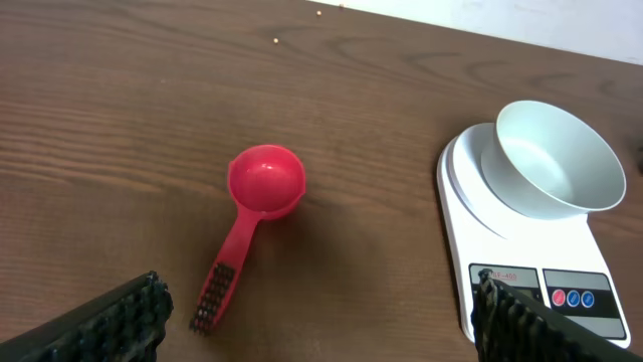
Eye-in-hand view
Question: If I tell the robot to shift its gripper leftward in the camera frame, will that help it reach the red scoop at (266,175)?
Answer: yes

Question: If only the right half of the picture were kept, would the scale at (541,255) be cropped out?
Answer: no

